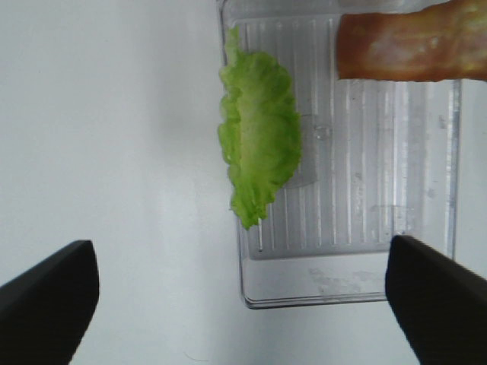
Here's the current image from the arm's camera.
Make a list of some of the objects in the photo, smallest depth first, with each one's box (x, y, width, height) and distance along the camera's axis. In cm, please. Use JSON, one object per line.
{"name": "brown bacon strip", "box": [336, 0, 151, 81], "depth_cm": 21.3}
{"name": "green lettuce leaf", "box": [218, 27, 83, 203], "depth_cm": 25.1}
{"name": "clear plastic tray", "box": [219, 0, 241, 308], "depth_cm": 27.0}

